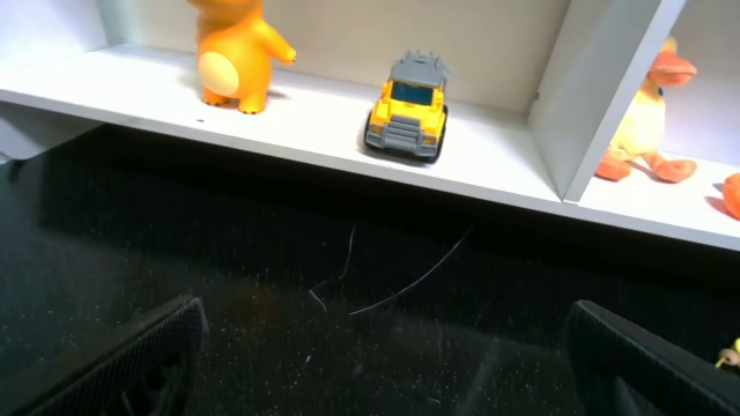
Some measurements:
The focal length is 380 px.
Determine whether the yellow toy truck at [407, 120] is wider than 5 inches. Answer: Nope.
I need the actual distance from the orange plush toy at [239, 42] to the yellow toy truck at [407, 120], not the on-screen one. I need it in inches. Leave out the unit. Answer: 6.1
how far away is the plush duck at [641, 131] from the camera in this shot
I need it in inches. Leave out the unit. Answer: 12.8
Quick one: depth of the yellow toy truck at [407, 120]? I need it in inches. Leave out the unit. Answer: 11.0
